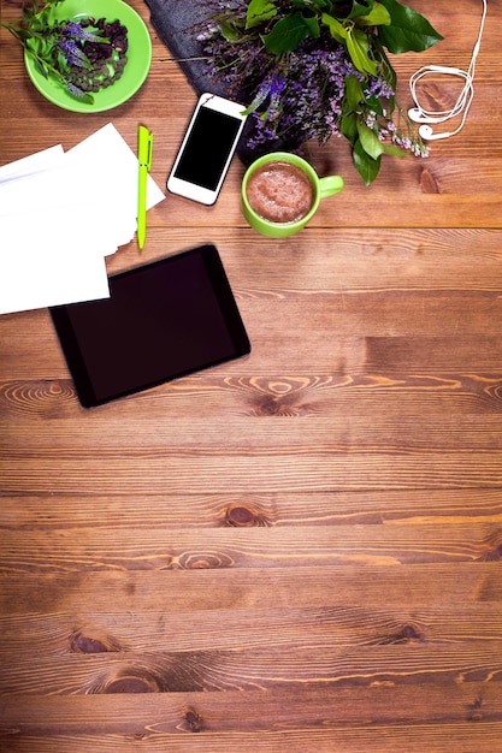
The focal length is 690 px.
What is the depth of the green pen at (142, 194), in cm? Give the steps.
Edges: (146, 127), (140, 250)
True size across the line of sight ≈ 18.3 cm
Size in the image = √((146 - 140)² + (250 - 127)²) = 123 px
Distance = focal length · true size / size in the image = 690 · 18.3 / 123 = 102.7 cm
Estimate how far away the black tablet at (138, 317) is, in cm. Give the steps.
Edges: (62, 355), (233, 297)
True size across the line of sight ≈ 27.3 cm
Size in the image = √((233 - 62)² + (355 - 297)²) = 181 px
Distance = focal length · true size / size in the image = 690 · 27.3 / 181 = 104.1 cm
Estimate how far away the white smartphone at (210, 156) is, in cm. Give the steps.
Edges: (226, 99), (188, 200)
True size across the line of sight ≈ 16.0 cm
Size in the image = √((226 - 188)² + (200 - 99)²) = 108 px
Distance = focal length · true size / size in the image = 690 · 16.0 / 108 = 102.2 cm
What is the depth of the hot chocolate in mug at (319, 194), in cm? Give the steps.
Edges: (241, 186), (344, 186)
True size across the line of sight ≈ 15.1 cm
Size in the image = 344 - 241 = 103 px
Distance = focal length · true size / size in the image = 690 · 15.1 / 103 = 101.2 cm
